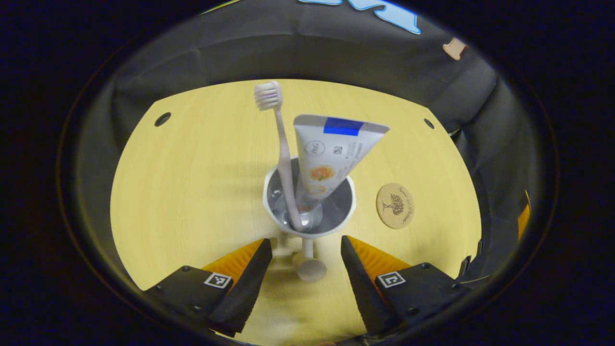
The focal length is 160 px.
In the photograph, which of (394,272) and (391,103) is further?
(391,103)

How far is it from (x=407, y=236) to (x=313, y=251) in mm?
191

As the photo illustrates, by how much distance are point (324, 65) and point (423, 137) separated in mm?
422

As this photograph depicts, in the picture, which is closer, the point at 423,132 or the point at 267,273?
the point at 267,273

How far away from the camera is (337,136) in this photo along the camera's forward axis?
0.067 m

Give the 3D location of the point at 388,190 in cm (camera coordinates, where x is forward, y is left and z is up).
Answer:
(26.9, -15.9, -3.0)

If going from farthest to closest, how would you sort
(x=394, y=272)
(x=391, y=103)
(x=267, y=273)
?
(x=391, y=103) → (x=267, y=273) → (x=394, y=272)

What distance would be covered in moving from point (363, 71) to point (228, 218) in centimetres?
61.0

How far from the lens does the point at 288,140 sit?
28.7 cm

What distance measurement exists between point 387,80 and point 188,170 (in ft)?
2.238

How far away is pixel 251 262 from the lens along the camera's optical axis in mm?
97

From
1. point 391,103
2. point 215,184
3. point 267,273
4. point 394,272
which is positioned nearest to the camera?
point 394,272

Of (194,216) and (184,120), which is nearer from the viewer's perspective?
(194,216)

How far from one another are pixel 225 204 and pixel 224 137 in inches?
6.05

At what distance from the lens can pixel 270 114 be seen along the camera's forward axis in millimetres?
310

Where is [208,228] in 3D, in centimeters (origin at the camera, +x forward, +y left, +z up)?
(19.0, 15.3, -9.1)

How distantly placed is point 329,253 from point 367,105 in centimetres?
44.3

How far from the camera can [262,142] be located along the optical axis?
0.272 metres

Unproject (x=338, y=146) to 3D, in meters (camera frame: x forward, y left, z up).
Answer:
(0.071, -0.015, 0.017)

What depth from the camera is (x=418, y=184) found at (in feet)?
0.962

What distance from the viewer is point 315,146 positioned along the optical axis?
2.81 inches

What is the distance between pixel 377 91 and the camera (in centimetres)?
47.5

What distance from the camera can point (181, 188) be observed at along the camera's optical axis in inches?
8.15
